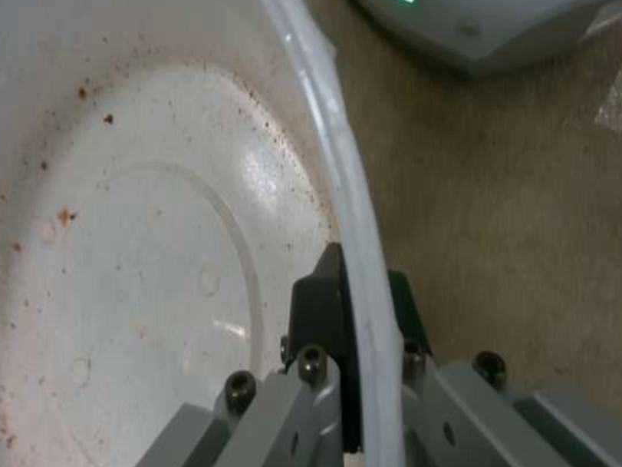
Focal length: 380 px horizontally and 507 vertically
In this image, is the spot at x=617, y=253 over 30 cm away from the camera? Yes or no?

Yes.

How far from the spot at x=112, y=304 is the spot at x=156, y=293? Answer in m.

Close to 0.026 m.

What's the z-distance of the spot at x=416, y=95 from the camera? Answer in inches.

Depth: 26.4 in.

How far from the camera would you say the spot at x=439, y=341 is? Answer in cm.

Maybe 67.2 cm.

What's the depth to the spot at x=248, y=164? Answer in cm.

18.7 cm or so.

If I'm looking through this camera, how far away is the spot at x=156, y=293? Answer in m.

Approximately 0.198 m.

